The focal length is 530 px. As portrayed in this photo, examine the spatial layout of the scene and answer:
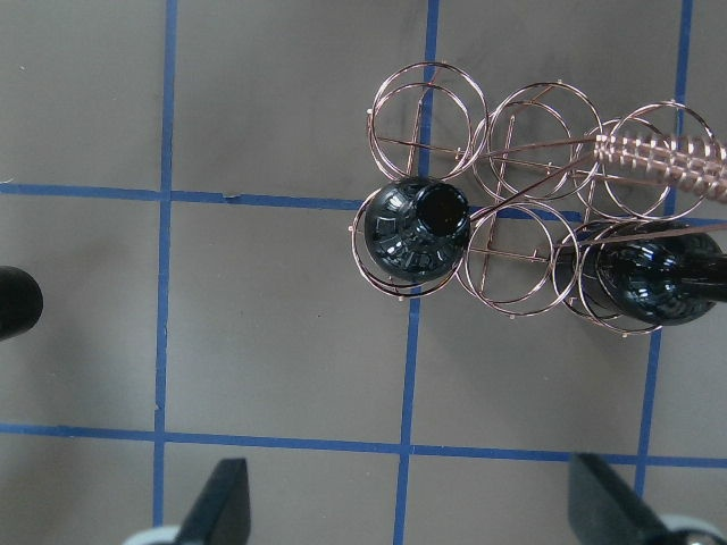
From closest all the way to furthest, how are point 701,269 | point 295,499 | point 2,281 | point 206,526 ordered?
point 206,526, point 701,269, point 2,281, point 295,499

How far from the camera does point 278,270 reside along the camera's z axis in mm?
506

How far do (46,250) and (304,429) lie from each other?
12.01 inches

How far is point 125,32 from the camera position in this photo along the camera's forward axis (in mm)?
485

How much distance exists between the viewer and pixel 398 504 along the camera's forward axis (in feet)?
1.73

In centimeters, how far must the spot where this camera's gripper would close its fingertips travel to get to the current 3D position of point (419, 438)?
38.0

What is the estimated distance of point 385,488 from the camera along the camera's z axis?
0.53 metres

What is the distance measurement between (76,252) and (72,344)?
0.09 m

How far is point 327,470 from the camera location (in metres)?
0.53

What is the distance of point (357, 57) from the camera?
0.49m

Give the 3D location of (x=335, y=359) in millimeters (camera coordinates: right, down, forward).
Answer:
(-34, 88, 515)

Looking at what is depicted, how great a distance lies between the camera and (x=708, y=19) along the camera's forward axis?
485 mm

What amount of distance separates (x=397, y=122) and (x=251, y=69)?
14.4 centimetres

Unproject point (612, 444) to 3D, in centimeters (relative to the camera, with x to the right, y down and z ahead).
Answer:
(24.2, 17.5, 52.3)

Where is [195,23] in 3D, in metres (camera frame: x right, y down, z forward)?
(-0.161, -0.228, 0.484)

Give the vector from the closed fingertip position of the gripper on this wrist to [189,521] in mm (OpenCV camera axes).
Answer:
(-50, -6, -47)

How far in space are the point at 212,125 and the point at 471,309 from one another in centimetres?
30.2

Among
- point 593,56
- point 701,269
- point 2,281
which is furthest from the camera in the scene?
point 593,56

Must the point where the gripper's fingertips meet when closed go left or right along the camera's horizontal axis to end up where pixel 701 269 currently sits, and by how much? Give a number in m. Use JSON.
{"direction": "right", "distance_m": 0.179}

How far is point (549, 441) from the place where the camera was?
0.52 meters

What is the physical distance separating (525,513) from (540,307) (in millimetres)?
212

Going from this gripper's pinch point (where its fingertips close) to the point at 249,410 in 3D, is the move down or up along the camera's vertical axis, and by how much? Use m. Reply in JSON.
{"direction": "down", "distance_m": 0.080}

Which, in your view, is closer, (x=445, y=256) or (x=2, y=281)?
(x=445, y=256)

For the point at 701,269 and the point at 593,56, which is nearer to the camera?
the point at 701,269

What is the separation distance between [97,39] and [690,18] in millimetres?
552

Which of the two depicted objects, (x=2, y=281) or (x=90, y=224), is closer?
(x=2, y=281)

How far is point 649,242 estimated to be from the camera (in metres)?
0.35
